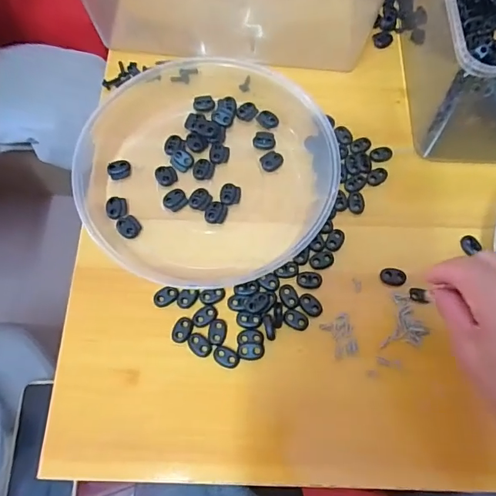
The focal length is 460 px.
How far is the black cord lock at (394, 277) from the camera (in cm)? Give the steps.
Edges: (379, 277), (406, 277)
True size ≈ 2.4 cm
Size in the image = 406 - 379 = 27 px
Distance = focal length × true size / size in the image = 460 × 2.4 / 27 = 40.9 cm
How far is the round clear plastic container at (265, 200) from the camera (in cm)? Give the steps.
Edges: (71, 173), (340, 173)
True size ≈ 25.2 cm
Size in the image = 340 - 71 = 269 px
Distance = focal length × true size / size in the image = 460 × 25.2 / 269 = 43.1 cm
